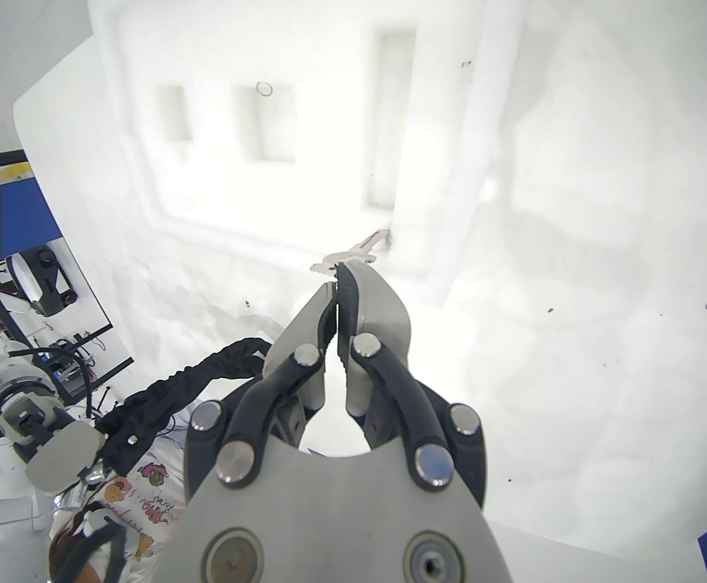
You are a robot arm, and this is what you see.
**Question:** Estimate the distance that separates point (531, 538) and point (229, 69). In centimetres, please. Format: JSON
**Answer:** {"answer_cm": 60.1}

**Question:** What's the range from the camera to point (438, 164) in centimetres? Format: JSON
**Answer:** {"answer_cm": 14.4}

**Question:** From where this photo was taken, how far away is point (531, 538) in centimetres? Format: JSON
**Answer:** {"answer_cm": 31.1}

